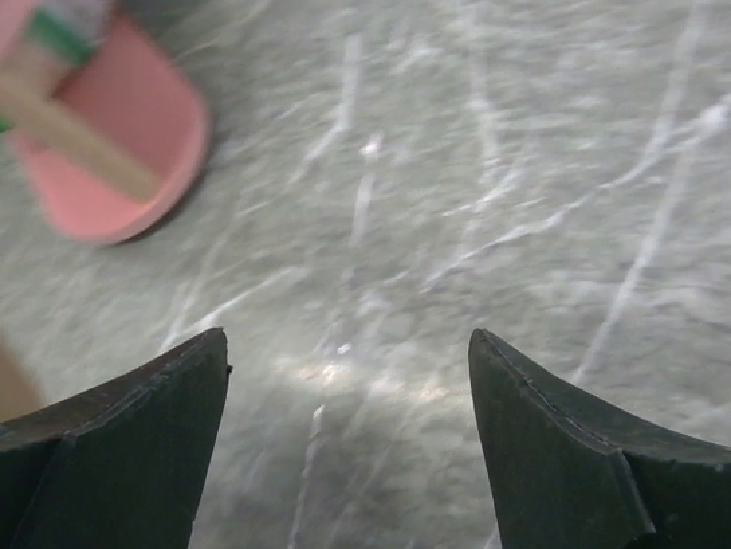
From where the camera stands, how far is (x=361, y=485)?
1.084 ft

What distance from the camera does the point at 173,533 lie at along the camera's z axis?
110 mm

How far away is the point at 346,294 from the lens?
0.381m

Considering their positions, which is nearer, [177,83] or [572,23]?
[572,23]

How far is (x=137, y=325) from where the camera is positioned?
0.440 metres

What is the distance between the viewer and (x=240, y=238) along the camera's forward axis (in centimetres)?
43.3

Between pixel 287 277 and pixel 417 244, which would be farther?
pixel 287 277

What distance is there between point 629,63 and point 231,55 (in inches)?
14.07

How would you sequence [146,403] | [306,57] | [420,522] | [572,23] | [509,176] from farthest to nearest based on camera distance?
[306,57], [572,23], [509,176], [420,522], [146,403]

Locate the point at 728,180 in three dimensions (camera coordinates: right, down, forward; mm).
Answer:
(220, -57, 316)

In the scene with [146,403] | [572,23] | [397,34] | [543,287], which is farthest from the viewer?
[397,34]

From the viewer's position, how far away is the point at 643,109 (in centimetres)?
35.1

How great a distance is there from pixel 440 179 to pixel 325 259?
104 millimetres

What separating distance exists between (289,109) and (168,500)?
407mm

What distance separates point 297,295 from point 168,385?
289 millimetres

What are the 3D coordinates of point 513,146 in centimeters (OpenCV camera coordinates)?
(10.5, -9.1, 37.5)

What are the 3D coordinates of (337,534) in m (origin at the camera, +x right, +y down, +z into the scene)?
(-0.018, 0.162, 0.325)

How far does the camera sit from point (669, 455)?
2.55 inches

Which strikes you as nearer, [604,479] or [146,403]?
[604,479]

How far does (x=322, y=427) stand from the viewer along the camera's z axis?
1.157 feet

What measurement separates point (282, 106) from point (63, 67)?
0.818ft

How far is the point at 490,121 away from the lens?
389 millimetres

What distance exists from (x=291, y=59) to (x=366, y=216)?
0.190m
